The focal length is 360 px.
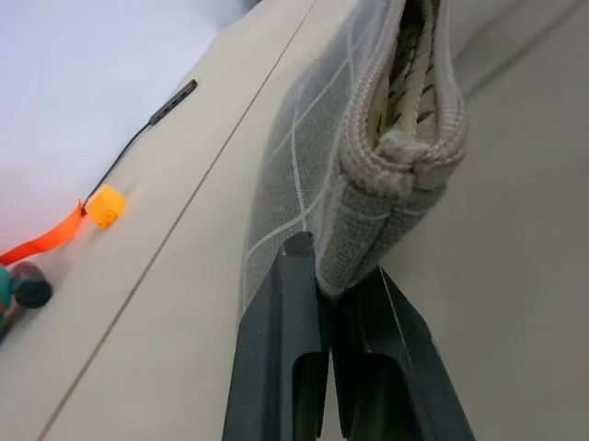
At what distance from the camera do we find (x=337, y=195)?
5.7 centimetres

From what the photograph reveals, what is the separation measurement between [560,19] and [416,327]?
188 millimetres

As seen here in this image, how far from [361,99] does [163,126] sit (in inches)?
24.12

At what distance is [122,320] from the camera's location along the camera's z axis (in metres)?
0.275

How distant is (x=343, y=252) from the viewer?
0.060 meters

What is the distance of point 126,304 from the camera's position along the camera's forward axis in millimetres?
287

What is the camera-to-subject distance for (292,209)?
131mm

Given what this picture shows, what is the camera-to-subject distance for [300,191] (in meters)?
0.131

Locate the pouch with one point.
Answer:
[304,165]

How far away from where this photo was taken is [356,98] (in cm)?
6.3

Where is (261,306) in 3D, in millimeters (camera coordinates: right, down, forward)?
(-6, 15, 65)

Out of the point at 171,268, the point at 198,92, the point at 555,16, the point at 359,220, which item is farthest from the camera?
the point at 198,92

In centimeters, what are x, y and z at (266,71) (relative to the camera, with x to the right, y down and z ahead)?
(-3.1, -18.1, 43.0)

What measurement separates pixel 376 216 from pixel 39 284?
18.15 inches

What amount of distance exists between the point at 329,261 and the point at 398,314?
1.6cm

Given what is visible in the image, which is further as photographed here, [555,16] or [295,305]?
[555,16]

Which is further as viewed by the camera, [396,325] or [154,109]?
[154,109]

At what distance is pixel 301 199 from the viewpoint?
0.418ft
